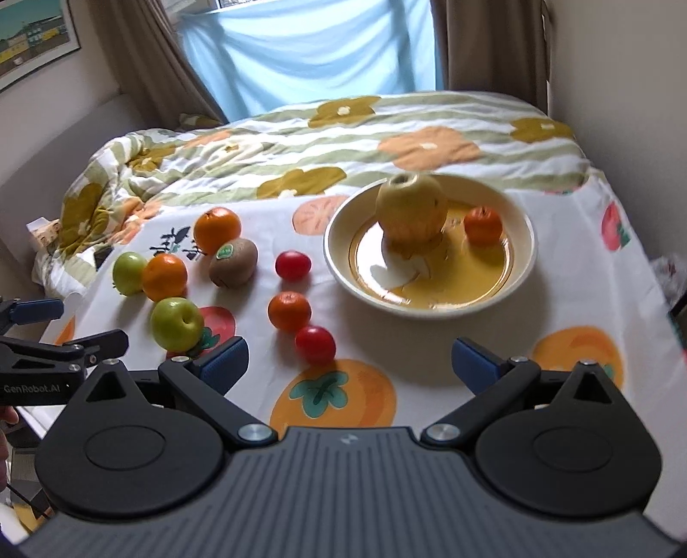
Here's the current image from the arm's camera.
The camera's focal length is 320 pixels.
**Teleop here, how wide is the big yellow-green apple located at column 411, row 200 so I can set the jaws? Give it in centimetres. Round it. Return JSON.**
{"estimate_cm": 7}

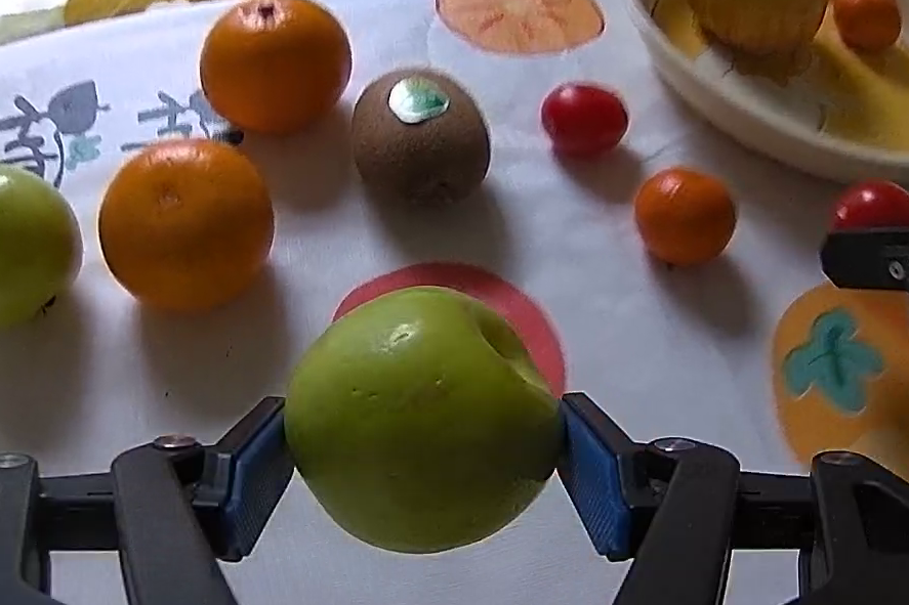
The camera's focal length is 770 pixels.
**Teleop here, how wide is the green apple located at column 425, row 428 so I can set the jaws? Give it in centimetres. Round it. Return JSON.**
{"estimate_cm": 5}

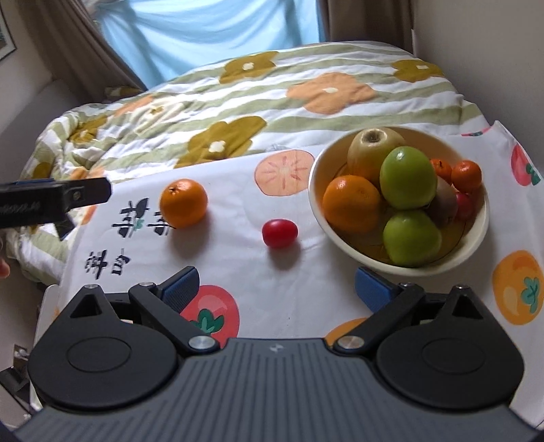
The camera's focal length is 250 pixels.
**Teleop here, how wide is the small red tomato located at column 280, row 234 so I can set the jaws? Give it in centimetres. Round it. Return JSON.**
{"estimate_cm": 4}

